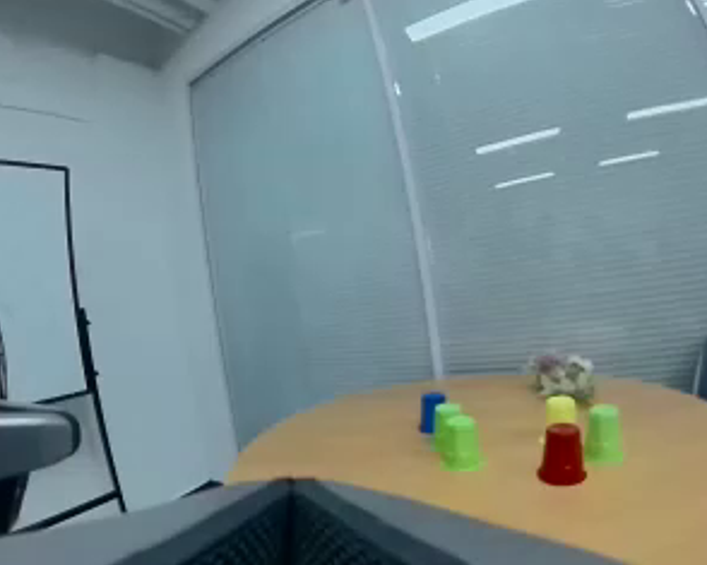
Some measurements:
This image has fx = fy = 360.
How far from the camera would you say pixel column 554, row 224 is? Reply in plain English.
In this image, the depth of pixel column 554, row 224 is roughly 107.8 centimetres.

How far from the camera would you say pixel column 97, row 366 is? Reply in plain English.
In this image, the depth of pixel column 97, row 366 is roughly 132.9 centimetres.

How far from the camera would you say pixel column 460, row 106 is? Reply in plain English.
In this image, the depth of pixel column 460, row 106 is roughly 118.8 centimetres.

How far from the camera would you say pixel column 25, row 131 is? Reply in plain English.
In this image, the depth of pixel column 25, row 131 is roughly 122.2 centimetres.

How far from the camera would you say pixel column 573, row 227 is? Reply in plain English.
In this image, the depth of pixel column 573, row 227 is roughly 105.0 centimetres.

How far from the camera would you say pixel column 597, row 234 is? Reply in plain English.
In this image, the depth of pixel column 597, row 234 is roughly 101.7 centimetres.

